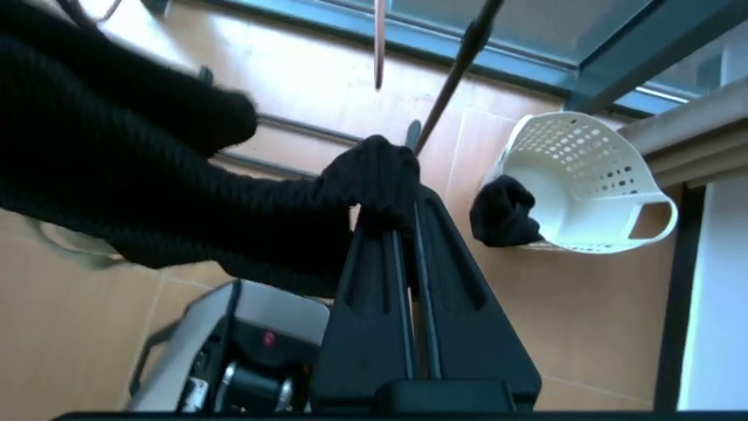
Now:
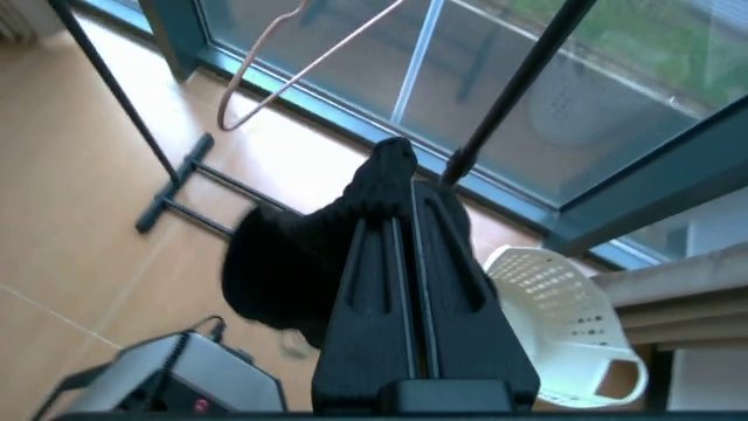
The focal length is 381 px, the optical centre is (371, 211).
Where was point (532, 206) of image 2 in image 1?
[550, 69]
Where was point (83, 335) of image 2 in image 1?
[158, 278]
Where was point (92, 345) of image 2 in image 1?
[169, 285]
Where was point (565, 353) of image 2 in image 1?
[596, 208]
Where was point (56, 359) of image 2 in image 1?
[144, 301]
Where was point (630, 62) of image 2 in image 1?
out of view
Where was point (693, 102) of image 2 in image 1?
out of view
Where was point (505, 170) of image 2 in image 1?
[517, 35]
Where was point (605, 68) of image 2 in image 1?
out of view
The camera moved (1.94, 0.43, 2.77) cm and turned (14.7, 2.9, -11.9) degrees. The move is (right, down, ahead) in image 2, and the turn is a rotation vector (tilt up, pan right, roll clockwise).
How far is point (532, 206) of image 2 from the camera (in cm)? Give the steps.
Same point in image 1: (550, 69)
Lens distortion: small
With the camera's turn undone = (550, 69) rotated by (-14.7, -2.9, 11.9) degrees = (533, 208)
Disparity in y = 208 - 206 = 2 px, too small to triangulate
Depth by eye ~ 140.7 cm
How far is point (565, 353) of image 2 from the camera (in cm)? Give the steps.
Same point in image 1: (596, 208)
Lens distortion: small
With the camera's turn undone = (596, 208) rotated by (-14.7, -2.9, 11.9) degrees = (566, 352)
Disparity in x = 566 - 565 = 1 px, too small to triangulate
Depth by eye ~ 109.1 cm
